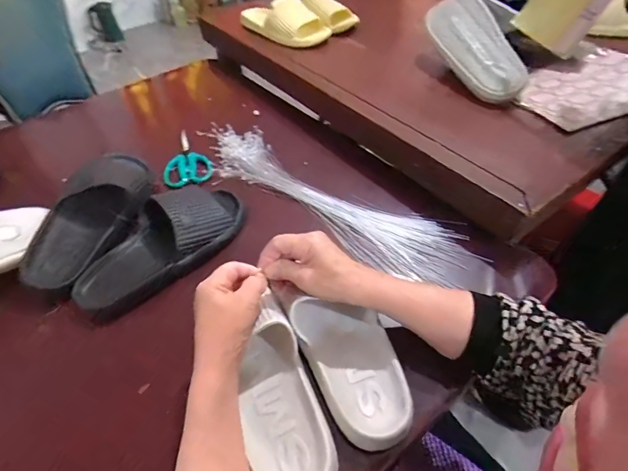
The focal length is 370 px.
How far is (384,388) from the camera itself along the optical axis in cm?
39.9

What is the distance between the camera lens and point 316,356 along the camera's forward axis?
421mm

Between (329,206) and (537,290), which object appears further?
(329,206)

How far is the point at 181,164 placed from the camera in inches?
26.64

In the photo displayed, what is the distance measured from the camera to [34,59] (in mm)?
1338

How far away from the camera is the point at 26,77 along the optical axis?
4.382ft

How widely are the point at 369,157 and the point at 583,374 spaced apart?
1.525ft

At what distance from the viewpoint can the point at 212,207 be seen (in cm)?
54.7

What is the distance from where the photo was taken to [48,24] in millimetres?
1337

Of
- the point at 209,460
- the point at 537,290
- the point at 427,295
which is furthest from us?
the point at 537,290

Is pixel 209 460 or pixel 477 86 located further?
pixel 477 86

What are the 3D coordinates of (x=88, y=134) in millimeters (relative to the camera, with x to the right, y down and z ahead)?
(-1245, -561, 2051)

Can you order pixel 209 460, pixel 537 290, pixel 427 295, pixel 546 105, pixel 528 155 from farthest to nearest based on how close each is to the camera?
pixel 546 105, pixel 528 155, pixel 537 290, pixel 427 295, pixel 209 460

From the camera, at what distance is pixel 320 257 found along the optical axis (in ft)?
1.289

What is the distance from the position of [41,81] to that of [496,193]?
1.612 meters

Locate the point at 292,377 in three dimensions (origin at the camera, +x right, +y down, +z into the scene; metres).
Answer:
(-0.024, 0.156, 0.407)

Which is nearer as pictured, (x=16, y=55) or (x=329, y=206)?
(x=329, y=206)

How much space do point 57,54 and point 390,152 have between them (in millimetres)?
1434

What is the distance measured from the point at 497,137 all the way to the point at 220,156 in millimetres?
485

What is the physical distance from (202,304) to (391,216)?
330 millimetres

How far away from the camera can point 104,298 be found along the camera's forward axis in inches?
19.18

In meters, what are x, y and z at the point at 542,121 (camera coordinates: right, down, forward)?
(0.374, -0.186, 0.607)

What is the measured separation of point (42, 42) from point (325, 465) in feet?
5.493
